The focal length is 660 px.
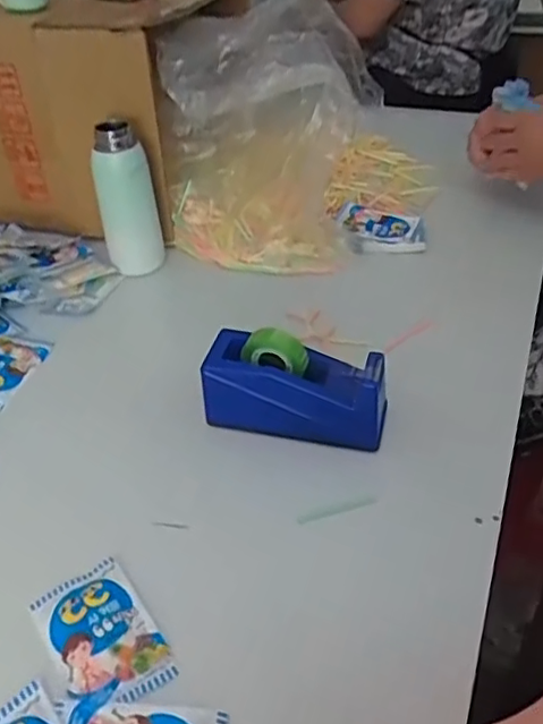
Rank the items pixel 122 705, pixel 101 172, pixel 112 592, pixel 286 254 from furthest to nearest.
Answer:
1. pixel 286 254
2. pixel 101 172
3. pixel 112 592
4. pixel 122 705

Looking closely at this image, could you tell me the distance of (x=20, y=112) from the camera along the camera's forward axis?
75.5cm

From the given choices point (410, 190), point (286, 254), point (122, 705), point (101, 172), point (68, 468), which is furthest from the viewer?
point (410, 190)

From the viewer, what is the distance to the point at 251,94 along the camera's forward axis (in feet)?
2.496

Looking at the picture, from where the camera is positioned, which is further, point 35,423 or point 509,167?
point 509,167

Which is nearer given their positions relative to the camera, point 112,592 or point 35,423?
point 112,592

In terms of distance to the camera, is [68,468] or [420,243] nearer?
[68,468]

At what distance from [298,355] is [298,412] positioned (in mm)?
47

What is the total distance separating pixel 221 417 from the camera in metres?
0.556

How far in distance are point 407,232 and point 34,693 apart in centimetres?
62.5

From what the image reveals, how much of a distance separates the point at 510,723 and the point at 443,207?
0.670 metres

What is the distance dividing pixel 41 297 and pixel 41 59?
10.18 inches

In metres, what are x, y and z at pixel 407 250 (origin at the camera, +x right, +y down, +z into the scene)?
(0.159, -0.130, 0.775)

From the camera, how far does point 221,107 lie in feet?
2.573

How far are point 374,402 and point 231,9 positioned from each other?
0.683m

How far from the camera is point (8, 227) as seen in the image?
0.861m

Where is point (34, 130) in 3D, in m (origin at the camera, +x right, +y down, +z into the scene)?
(-0.280, -0.273, 0.766)

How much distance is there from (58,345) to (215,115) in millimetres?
351

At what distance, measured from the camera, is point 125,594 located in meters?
0.443

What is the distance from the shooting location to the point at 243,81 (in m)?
0.738

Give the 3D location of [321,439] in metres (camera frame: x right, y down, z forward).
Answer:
(0.041, 0.064, 0.544)

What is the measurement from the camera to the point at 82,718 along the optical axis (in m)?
0.379

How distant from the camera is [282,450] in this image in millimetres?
550
